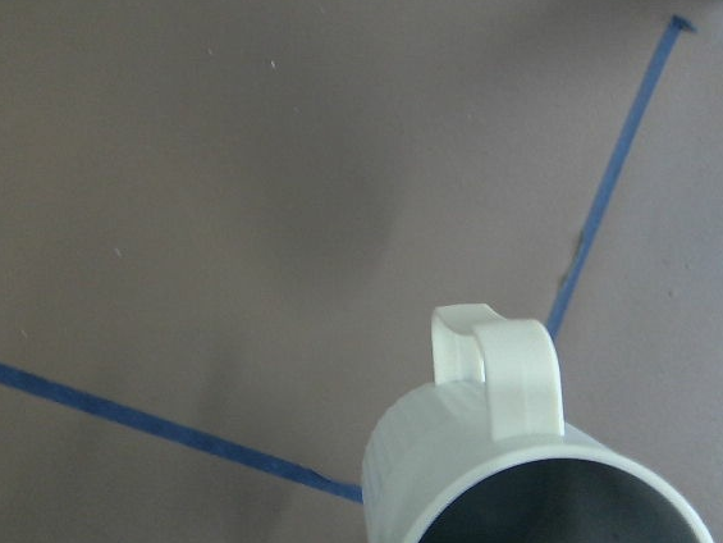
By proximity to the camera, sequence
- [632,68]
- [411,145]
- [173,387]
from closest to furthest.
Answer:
[173,387] → [411,145] → [632,68]

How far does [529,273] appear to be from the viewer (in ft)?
1.202

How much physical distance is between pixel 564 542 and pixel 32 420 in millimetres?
260

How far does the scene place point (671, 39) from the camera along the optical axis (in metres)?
0.374

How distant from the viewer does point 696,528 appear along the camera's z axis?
0.580 feet

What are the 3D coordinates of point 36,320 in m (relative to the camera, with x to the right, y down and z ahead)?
(-0.165, 0.025, 0.298)

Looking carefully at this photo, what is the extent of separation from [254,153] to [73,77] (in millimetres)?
95

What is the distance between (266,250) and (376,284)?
0.066m

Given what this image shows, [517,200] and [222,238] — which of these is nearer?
[222,238]

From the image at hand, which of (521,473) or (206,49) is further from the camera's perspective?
(206,49)

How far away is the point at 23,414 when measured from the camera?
300mm

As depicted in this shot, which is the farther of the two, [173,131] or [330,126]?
[330,126]

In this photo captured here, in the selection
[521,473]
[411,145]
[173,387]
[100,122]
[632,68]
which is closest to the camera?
[521,473]

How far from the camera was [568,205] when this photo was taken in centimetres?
36.9

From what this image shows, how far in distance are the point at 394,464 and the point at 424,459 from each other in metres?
0.012

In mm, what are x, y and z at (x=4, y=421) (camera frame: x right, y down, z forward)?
(-183, 77, 299)

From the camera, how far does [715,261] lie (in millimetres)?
400

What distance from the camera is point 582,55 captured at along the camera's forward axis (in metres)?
0.361

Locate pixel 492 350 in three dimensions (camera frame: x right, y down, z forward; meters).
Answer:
(0.032, 0.020, 0.149)

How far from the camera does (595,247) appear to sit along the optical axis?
1.235 feet

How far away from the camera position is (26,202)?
0.292 m

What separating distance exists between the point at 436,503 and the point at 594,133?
29.8cm

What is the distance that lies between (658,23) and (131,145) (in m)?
0.320
